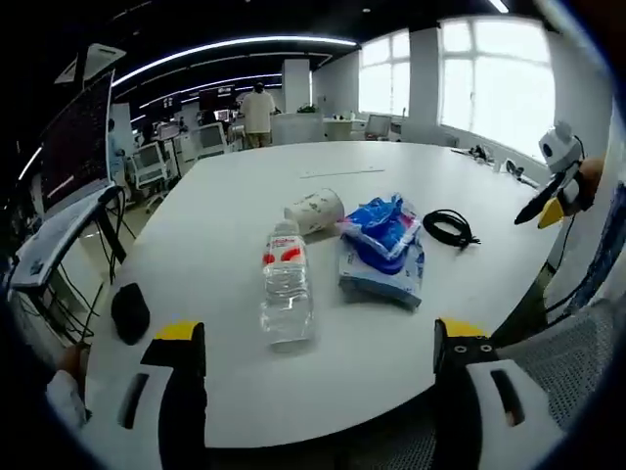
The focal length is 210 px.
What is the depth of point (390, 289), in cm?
22.6
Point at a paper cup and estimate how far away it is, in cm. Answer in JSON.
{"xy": [318, 211], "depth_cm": 32.2}
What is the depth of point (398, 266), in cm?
26.8
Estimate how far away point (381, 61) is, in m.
2.90
